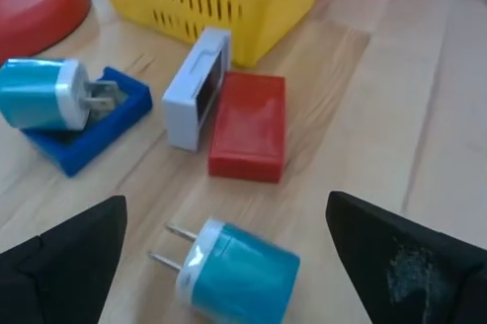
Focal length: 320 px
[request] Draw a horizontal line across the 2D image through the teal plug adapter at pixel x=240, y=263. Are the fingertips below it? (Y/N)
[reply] N
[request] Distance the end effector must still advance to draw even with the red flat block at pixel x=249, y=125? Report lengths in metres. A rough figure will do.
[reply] 0.05 m
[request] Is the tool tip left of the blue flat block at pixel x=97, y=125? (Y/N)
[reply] N
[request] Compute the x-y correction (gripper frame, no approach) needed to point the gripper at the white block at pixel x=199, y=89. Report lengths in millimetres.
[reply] Left by 12 mm, up by 30 mm
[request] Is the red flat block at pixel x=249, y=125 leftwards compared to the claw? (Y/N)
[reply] N
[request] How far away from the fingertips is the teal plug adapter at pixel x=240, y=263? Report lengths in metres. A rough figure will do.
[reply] 0.02 m
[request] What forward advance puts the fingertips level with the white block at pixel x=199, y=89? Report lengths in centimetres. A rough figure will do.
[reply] 5 cm
